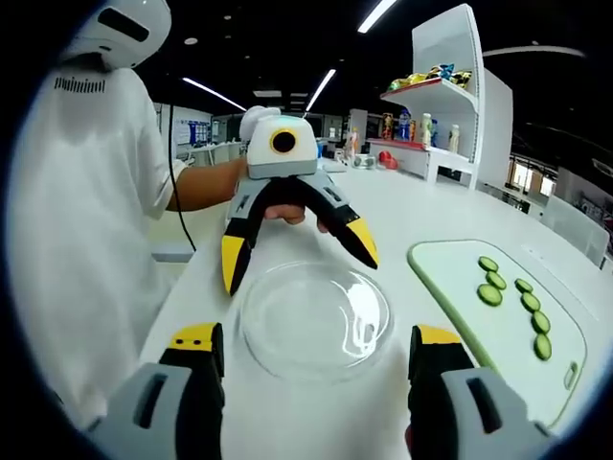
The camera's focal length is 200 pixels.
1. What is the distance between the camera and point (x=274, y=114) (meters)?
0.200 m
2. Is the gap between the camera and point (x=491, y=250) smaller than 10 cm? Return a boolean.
False
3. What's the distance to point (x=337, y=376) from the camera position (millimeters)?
99 mm
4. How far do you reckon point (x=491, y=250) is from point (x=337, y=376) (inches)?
12.1 in
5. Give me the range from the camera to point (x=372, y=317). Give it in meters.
0.144 m
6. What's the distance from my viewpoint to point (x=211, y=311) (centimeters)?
13.5 cm
